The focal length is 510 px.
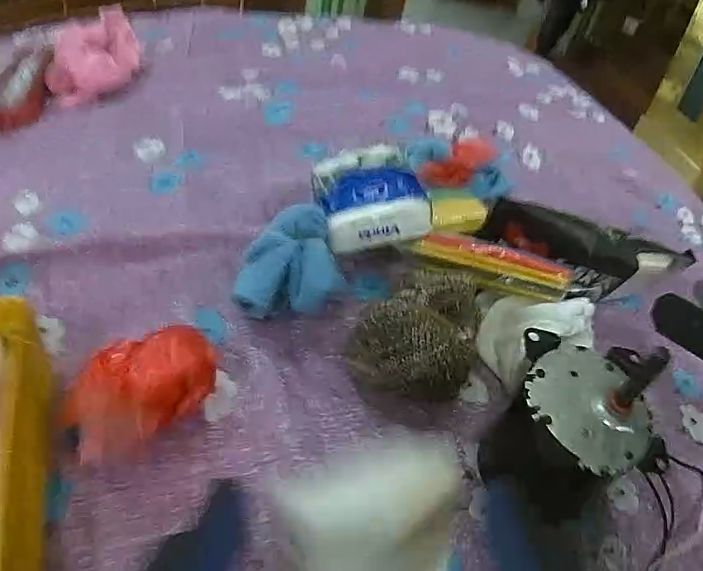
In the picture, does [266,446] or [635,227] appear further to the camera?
[635,227]

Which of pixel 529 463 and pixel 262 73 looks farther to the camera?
pixel 262 73

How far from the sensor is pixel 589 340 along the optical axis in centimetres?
18.1

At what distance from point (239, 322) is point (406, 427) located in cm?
8.3

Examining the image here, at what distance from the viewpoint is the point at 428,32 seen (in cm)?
51.8

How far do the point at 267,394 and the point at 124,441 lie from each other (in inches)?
2.45

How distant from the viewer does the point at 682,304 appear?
0.530ft

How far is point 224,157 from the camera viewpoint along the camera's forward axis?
11.63 inches

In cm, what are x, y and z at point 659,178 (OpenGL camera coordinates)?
(26.9, 10.4, -39.1)

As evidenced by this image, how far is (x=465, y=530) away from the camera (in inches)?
6.71

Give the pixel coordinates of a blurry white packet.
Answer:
(365, 535)

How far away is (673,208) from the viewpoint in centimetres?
36.3

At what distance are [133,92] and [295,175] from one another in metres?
0.159

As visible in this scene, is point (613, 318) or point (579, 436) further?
point (613, 318)

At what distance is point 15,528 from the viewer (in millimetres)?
118

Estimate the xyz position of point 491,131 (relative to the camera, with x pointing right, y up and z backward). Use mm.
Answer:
(106, 121, -374)

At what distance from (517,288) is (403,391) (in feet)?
0.227

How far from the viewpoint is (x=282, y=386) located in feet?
0.656
